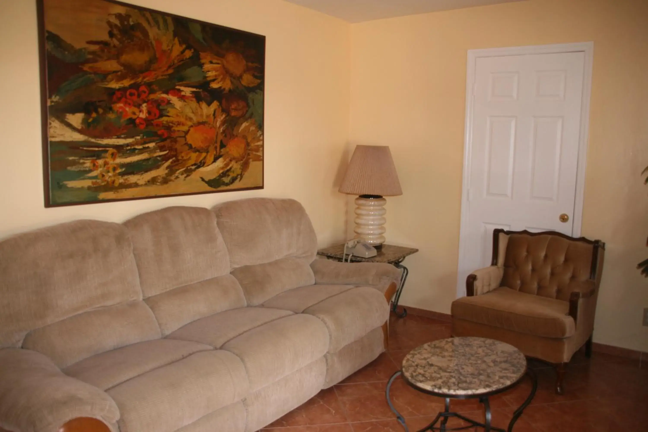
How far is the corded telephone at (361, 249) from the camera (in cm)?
428.9
